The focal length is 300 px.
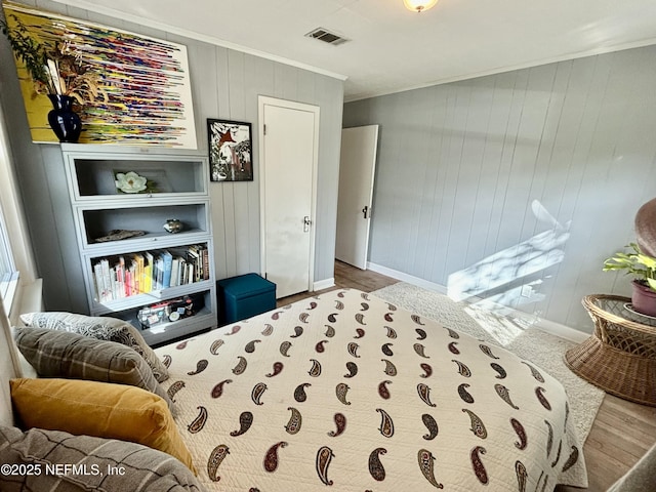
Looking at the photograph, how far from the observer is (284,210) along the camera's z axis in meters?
3.23

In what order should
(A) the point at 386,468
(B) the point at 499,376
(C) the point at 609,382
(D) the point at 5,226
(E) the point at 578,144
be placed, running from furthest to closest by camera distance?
(E) the point at 578,144, (C) the point at 609,382, (D) the point at 5,226, (B) the point at 499,376, (A) the point at 386,468

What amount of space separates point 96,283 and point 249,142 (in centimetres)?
170

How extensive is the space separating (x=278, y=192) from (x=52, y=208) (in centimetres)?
178

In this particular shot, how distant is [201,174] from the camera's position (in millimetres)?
2422

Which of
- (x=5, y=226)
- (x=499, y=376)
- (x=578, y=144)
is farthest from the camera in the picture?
(x=578, y=144)

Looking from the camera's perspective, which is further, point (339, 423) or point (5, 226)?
point (5, 226)

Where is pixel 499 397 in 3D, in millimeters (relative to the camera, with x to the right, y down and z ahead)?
(748, 659, 1286)

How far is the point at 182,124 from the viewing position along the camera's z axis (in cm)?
241

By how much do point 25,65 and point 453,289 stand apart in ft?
13.8

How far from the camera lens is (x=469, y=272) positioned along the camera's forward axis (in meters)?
3.49

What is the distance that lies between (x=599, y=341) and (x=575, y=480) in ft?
4.56

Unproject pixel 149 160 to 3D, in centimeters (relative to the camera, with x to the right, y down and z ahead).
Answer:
(-134, -64, 221)

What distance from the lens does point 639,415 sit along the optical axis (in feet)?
6.46

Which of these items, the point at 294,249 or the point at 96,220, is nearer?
the point at 96,220

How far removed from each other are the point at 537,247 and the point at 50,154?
4.11 meters

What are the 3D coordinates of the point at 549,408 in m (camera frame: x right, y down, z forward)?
(0.96, 0.70, 1.27)

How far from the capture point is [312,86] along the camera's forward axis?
10.2 feet

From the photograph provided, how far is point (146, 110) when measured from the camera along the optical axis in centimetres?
223

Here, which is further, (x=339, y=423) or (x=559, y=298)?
(x=559, y=298)

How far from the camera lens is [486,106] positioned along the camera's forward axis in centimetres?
311

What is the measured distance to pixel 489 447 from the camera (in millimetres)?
1062

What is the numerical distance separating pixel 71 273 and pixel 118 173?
0.81 m
